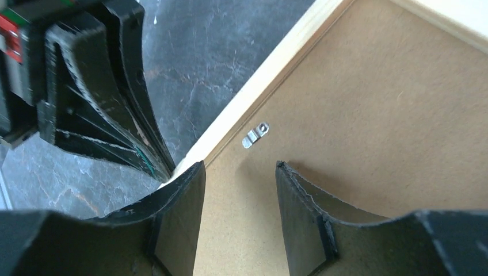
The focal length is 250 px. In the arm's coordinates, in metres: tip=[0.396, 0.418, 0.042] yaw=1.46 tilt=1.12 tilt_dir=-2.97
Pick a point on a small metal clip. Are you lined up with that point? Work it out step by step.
Small metal clip: at (256, 133)
Where the gripper would land if lowered vertically: (254, 168)
Offset right in the image ≈ 0.001 m
Offset up in the image ≈ 0.023 m
Image right, in the arm's axes = (cos(yaw), sin(yaw)) = (cos(1.46), sin(1.46)) = (0.111, 0.994)
Image up, in the arm's axes = (-sin(yaw), cos(yaw)) = (-0.994, 0.111)
Move = offset right · image right + offset up · image up = 0.001 · (0.111, 0.994) + 0.023 · (-0.994, 0.111) = (-0.023, 0.004) m
New position = tip + move = (0.396, 0.418) + (-0.023, 0.004) = (0.373, 0.422) m
Distance to move = √((-0.023)² + 0.004²) = 0.023 m
Lined up (within 0.02 m)? 0.023 ≥ 0.02, so no
